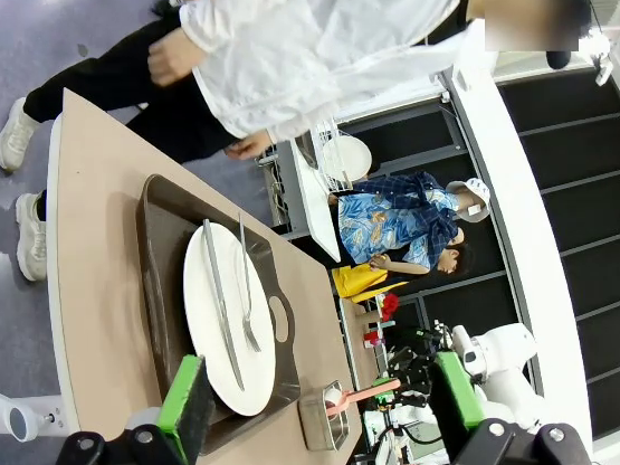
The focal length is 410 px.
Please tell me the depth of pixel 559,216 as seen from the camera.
About 403.9 cm.
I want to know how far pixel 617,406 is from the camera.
About 347.4 cm from the camera.
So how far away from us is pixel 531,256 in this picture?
409.0 cm.
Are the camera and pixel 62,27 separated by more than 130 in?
no
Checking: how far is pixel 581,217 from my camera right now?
The depth is 394.6 cm.
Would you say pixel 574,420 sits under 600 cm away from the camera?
yes
